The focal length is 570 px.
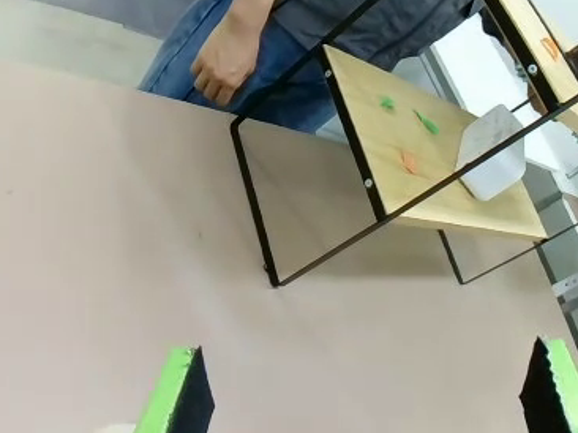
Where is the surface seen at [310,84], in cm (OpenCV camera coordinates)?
(3.1, -20.2, 85.7)

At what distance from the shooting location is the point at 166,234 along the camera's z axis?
1.819 ft

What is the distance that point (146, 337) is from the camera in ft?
1.57

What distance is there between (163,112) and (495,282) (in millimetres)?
642

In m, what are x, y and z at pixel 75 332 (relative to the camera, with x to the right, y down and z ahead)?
(-0.175, 0.094, 0.437)

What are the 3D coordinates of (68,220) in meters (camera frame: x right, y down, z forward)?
(-0.198, 0.003, 0.487)

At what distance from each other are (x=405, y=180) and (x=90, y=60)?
172.4 centimetres

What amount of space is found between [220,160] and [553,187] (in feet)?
4.29

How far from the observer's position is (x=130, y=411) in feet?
1.42

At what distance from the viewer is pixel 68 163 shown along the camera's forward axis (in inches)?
20.47

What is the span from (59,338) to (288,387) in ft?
0.76

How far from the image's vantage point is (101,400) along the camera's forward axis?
16.56 inches

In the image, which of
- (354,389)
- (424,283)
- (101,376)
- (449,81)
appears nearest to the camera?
(101,376)

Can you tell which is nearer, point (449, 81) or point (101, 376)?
point (101, 376)

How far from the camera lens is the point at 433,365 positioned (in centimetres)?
71.6

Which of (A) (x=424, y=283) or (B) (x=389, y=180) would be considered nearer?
(B) (x=389, y=180)

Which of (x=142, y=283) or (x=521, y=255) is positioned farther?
(x=521, y=255)

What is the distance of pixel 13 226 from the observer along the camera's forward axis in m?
0.45

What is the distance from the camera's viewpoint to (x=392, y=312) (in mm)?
722

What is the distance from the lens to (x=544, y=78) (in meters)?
0.39

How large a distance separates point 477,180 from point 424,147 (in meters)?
0.08

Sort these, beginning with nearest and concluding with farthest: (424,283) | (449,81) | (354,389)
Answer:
(354,389)
(424,283)
(449,81)

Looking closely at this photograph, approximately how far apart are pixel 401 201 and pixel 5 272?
352 mm
